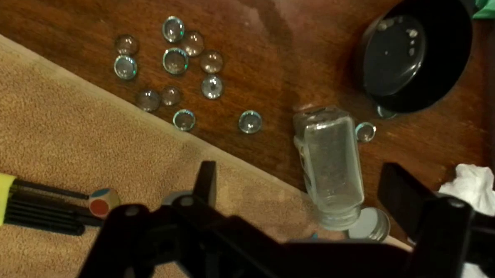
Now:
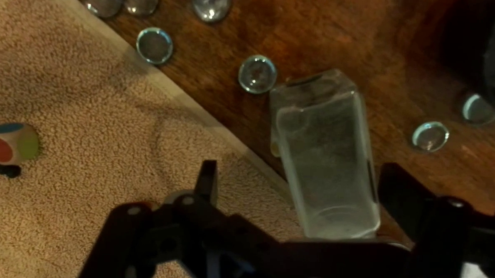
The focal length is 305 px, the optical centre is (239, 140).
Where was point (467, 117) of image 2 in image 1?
[381, 115]
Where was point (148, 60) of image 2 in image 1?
[181, 129]
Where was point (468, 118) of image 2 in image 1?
[382, 116]
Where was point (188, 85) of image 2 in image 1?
[208, 137]
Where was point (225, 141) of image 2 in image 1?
[240, 166]
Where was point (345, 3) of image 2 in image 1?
[289, 70]
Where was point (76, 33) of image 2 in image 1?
[136, 124]
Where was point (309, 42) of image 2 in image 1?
[275, 95]
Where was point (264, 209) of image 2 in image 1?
[276, 206]
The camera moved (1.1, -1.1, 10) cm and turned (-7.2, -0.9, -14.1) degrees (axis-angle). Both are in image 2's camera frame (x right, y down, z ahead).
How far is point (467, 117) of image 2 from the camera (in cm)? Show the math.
In image 1: (381, 115)
Lens distortion: small
Without the rotation = (381, 115) rotated by (7.2, 0.9, 14.1) degrees = (395, 113)
Parallax in x = 395 − 467 = -72 px
Pixels from centre = 395 − 239 = 156 px
Depth = (focal length × move right − pixels from centre × move ahead) ÷ parallax = (305 × 1.1 − 156 × 10) ÷ (-72) = (335.5 − 1560) ÷ (-72) = -1224.5 ÷ (-72) = 17.0 cm
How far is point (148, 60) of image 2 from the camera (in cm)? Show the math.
In image 1: (181, 129)
Lens distortion: small
Without the rotation = (181, 129) rotated by (7.2, 0.9, 14.1) degrees = (194, 77)
Parallax in x = 194 − 148 = 46 px
Pixels from centre = 194 − 239 = -45 px
Depth = (focal length × move right − pixels from centre × move ahead) ÷ parallax = (305 × 1.1 − (-45) × 10) ÷ 46 = (335.5 − (-450)) ÷ 46 = 785.5 ÷ 46 = 17.1 cm
